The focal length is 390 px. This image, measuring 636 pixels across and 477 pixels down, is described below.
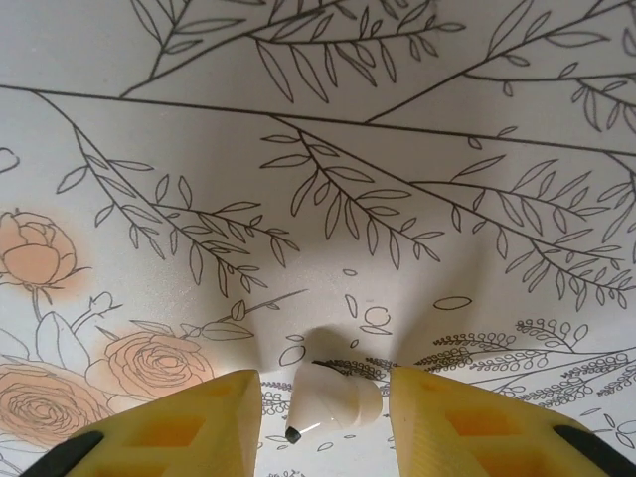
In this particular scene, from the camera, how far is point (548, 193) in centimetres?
7.1

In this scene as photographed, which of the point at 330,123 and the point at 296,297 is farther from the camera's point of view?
the point at 296,297

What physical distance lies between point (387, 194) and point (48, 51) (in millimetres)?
59

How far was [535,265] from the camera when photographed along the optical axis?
79 mm

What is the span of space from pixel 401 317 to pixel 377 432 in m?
0.04

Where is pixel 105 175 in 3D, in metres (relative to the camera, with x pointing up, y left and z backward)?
(0.011, 0.039, -0.070)

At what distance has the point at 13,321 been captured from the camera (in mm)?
90

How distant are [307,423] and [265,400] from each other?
0.02 meters

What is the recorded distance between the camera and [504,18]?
0.184 ft

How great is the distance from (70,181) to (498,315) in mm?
92

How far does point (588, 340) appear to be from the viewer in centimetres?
9.0

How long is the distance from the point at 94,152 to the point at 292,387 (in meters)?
0.07

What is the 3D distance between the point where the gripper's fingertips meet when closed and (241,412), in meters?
0.03

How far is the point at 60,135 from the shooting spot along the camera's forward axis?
0.07 metres

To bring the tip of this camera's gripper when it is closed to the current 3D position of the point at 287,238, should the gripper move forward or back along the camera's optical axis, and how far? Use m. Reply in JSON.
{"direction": "back", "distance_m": 0.017}

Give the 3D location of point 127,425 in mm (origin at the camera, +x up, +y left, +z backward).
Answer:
(-32, 33, -66)

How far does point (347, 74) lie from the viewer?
0.198ft

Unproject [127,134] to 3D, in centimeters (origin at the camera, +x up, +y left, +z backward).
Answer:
(1.8, 3.3, -6.6)

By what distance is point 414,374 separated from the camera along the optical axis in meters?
0.08

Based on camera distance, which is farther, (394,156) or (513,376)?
(513,376)

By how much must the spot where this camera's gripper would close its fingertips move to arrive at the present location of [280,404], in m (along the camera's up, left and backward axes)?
(-0.010, 0.012, -0.012)

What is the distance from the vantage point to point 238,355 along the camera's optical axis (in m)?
0.10

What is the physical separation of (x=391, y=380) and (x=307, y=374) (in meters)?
0.02

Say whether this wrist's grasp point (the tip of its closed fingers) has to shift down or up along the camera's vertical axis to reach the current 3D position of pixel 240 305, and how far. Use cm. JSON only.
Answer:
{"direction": "up", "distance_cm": 2.1}
